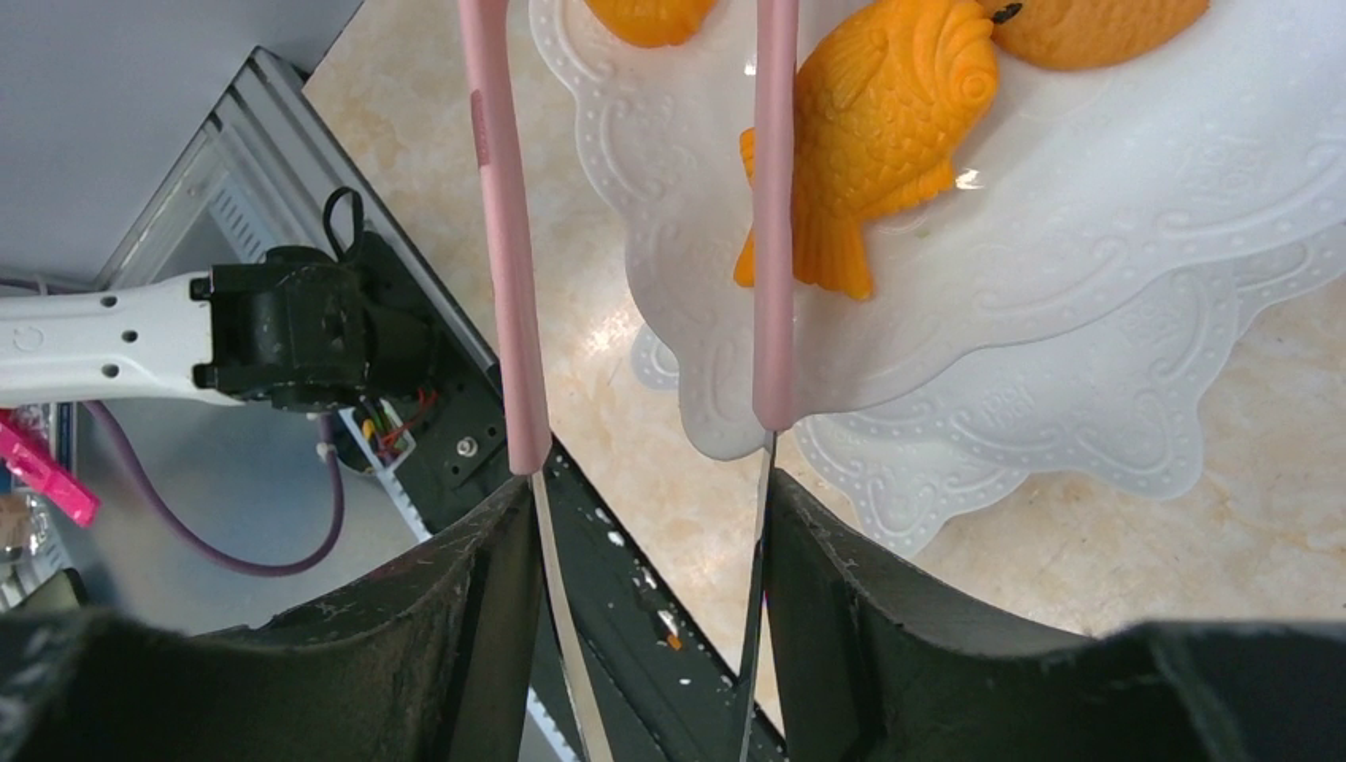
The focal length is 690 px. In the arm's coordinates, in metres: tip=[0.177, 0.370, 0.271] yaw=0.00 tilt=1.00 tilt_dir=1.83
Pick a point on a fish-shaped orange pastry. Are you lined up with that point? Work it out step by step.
Fish-shaped orange pastry: at (899, 75)
Where the gripper would land, going straight down: (823, 460)
Offset right in the image ~ 0.053 m
Offset up in the image ~ 0.070 m
Image right, in the arm's axes = (cos(yaw), sin(yaw)) = (cos(0.00), sin(0.00)) = (1.000, 0.000)
Image up, in the arm's axes = (-sin(yaw), cos(yaw)) = (0.000, 1.000)
Move = offset right * image right + offset up * image up = 0.053 * (1.000, 0.000) + 0.070 * (0.000, 1.000) = (0.053, 0.070) m
Target = tip + move = (0.177, 0.370) + (0.053, 0.070) = (0.230, 0.440) m
Length of the move = sqrt(0.053**2 + 0.070**2) = 0.088 m
Lined up (within 0.02 m)? 0.088 >= 0.02, so no
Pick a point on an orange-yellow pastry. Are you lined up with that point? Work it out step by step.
Orange-yellow pastry: at (1067, 35)
Where the gripper would land, going straight down: (823, 460)
Offset right in the image ~ 0.081 m
Offset up in the image ~ 0.079 m
Image right, in the arm's axes = (cos(yaw), sin(yaw)) = (cos(0.00), sin(0.00)) = (1.000, 0.000)
Image up, in the arm's axes = (-sin(yaw), cos(yaw)) = (0.000, 1.000)
Move = offset right * image right + offset up * image up = 0.081 * (1.000, 0.000) + 0.079 * (0.000, 1.000) = (0.081, 0.079) m
Target = tip + move = (0.177, 0.370) + (0.081, 0.079) = (0.258, 0.449) m
Length of the move = sqrt(0.081**2 + 0.079**2) = 0.113 m
Lined up (within 0.02 m)? 0.113 >= 0.02, so no
